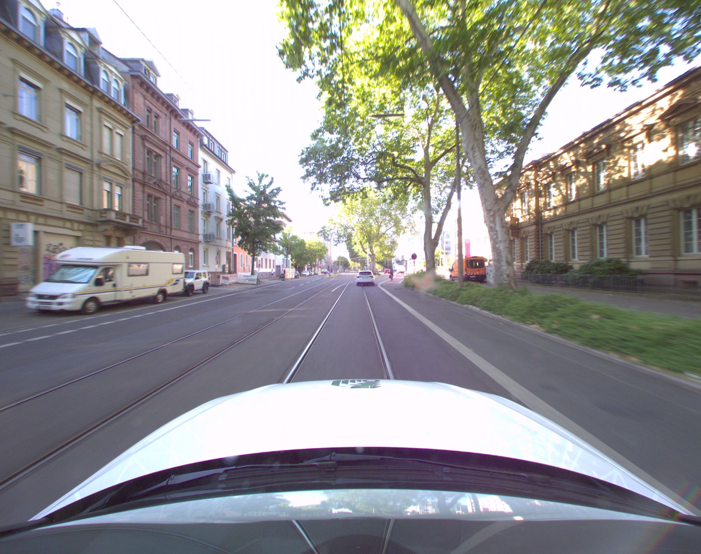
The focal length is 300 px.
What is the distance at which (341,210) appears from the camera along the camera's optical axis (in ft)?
194

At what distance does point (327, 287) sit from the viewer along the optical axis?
84.0 feet

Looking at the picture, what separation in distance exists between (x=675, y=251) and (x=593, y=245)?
511 cm

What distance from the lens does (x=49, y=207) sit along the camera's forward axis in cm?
1613

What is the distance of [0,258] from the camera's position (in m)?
14.0

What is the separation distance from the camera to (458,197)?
14.1 m

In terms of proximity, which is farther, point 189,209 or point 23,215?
point 189,209

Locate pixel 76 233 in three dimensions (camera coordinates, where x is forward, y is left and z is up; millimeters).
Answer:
(17798, 16513, 2609)

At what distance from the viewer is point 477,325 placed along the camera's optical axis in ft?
25.8

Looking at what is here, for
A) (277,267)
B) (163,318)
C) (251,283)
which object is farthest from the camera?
(277,267)

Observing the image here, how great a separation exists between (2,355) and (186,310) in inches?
254

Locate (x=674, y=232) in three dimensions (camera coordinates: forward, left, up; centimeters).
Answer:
(1472, -1628, 219)

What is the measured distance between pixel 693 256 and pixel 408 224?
52397 mm

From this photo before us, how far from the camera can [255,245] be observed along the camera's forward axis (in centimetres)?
3708

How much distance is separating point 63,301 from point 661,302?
2234 centimetres

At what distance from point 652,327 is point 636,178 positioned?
58.9 ft

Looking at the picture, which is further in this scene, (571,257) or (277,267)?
(277,267)

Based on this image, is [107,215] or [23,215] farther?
[107,215]

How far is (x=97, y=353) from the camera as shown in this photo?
5.81m

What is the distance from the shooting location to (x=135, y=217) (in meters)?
21.2

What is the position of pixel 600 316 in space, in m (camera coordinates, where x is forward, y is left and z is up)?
(5.91, -4.98, -0.77)

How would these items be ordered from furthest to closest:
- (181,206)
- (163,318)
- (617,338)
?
1. (181,206)
2. (163,318)
3. (617,338)

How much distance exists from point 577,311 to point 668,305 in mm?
7274
